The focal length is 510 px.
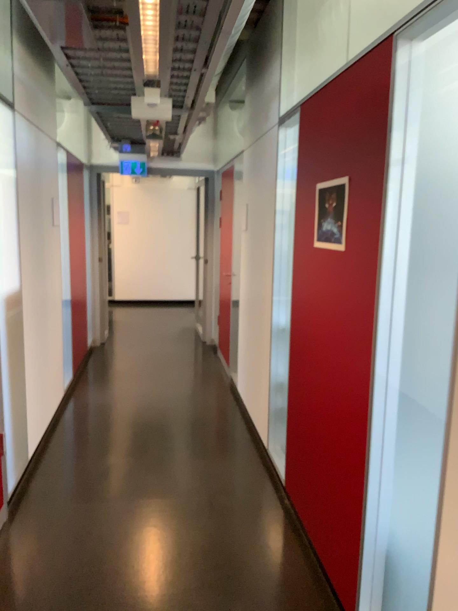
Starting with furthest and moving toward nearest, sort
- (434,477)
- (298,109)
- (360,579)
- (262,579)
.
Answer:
(298,109) → (262,579) → (360,579) → (434,477)

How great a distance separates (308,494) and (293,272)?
3.50 ft

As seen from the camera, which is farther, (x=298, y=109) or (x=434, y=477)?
(x=298, y=109)

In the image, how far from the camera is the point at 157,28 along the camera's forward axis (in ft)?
6.09

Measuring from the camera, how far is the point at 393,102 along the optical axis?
163 cm

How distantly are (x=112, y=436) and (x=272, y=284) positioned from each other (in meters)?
1.64

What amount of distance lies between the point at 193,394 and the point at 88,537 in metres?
2.21

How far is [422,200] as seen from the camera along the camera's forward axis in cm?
166

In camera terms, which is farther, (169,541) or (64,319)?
(64,319)

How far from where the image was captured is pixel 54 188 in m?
3.94

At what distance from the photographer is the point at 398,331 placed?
5.66 feet

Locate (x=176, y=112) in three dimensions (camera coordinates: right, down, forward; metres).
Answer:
(-0.35, -1.28, 3.51)

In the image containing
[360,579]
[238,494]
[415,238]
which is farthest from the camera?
[238,494]

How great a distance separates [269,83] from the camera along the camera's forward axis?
3145 millimetres

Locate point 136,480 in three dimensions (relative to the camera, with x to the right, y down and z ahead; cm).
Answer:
(-56, 110, 311)

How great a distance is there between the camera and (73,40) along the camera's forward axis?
1.93 m

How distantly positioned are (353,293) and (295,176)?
0.95 metres

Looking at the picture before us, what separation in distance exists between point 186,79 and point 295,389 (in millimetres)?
1692

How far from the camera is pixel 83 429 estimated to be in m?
3.81

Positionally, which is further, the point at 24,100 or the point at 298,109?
the point at 24,100

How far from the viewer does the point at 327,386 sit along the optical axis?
7.23ft

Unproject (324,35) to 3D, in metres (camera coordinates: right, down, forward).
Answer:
(0.58, -1.59, 3.11)

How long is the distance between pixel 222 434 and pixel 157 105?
235cm
